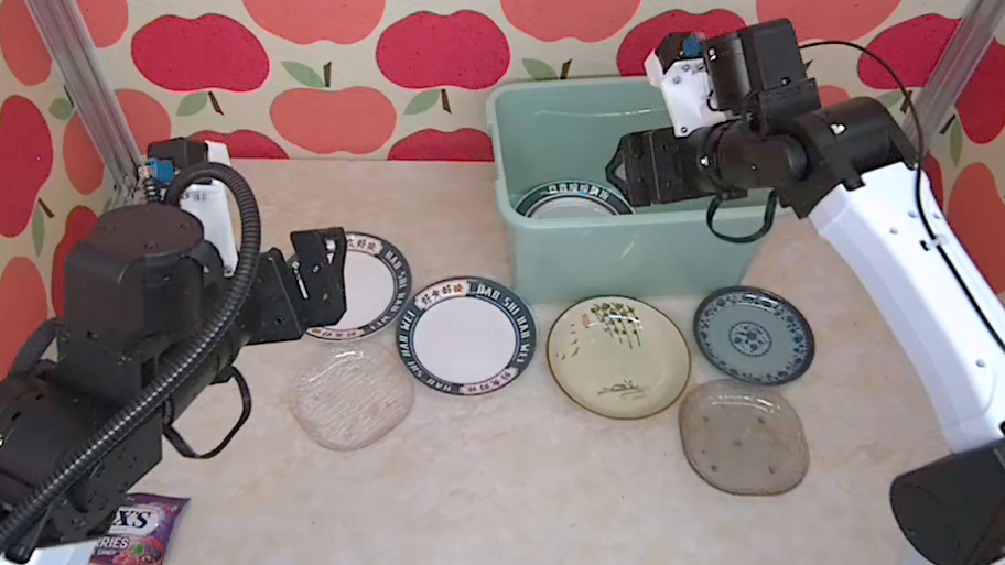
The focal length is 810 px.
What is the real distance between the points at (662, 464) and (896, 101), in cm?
66.3
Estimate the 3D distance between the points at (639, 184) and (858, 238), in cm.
22.7
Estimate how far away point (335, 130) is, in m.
1.23
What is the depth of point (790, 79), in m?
0.60
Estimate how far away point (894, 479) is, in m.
0.54
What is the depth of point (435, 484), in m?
0.92
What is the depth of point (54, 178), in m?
1.07
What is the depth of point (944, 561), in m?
0.51
